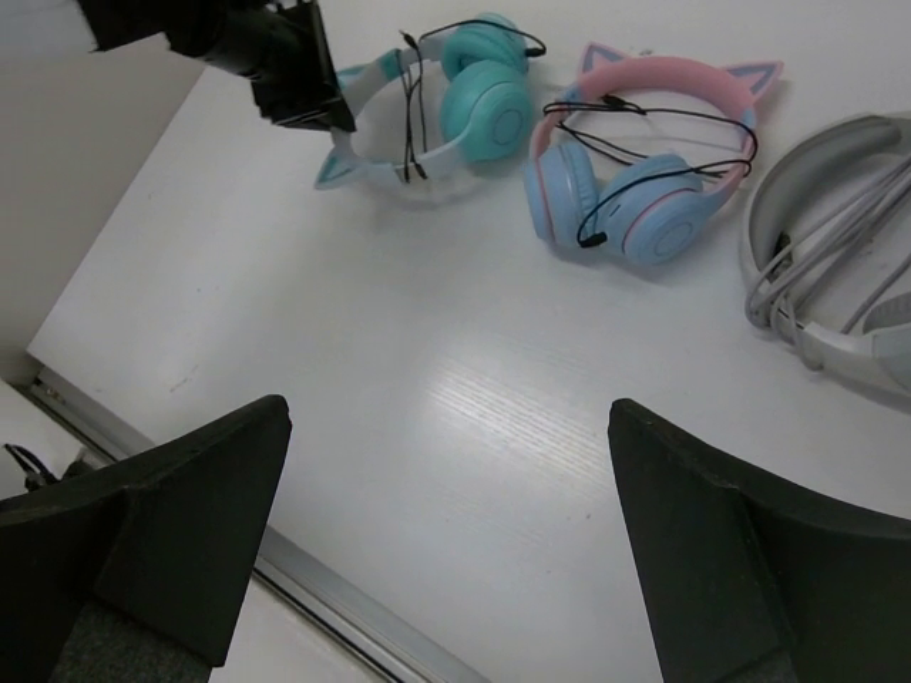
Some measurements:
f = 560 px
The headband at pixel [732, 88] has a depth from the camera of 45.6 centimeters.
Aligning the TCP with the headband at pixel [732, 88] requires a shift to the right.
